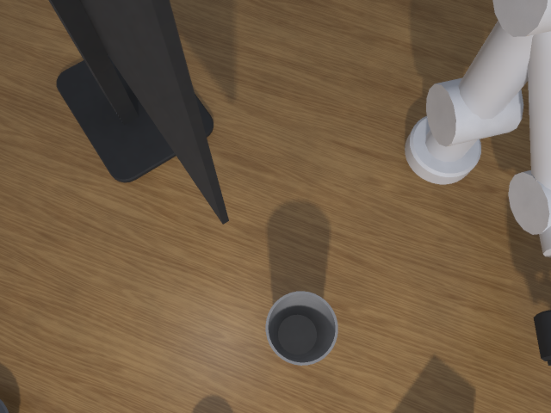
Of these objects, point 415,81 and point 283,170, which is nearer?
point 283,170

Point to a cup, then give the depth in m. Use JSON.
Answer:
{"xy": [301, 328], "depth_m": 0.641}

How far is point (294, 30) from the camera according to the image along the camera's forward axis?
80.0 centimetres

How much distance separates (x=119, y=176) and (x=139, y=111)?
0.355 feet

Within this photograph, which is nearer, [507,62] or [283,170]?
[507,62]

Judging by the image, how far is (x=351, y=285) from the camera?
0.664 m

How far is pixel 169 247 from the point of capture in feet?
2.229

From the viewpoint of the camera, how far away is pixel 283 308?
1.948 ft

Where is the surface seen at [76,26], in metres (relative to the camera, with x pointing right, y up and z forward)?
(-0.216, 0.195, 0.531)

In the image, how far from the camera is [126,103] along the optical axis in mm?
692

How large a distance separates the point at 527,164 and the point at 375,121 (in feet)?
0.756

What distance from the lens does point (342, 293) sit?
66.0 cm

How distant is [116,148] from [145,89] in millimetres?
293

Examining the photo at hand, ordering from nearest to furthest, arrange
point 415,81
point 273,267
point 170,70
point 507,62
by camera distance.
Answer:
point 170,70, point 507,62, point 273,267, point 415,81

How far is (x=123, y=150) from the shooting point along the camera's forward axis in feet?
2.350

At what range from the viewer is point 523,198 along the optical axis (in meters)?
0.598

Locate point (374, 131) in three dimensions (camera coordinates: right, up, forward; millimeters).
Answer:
(149, 114, 741)

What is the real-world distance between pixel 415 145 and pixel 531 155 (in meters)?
0.170
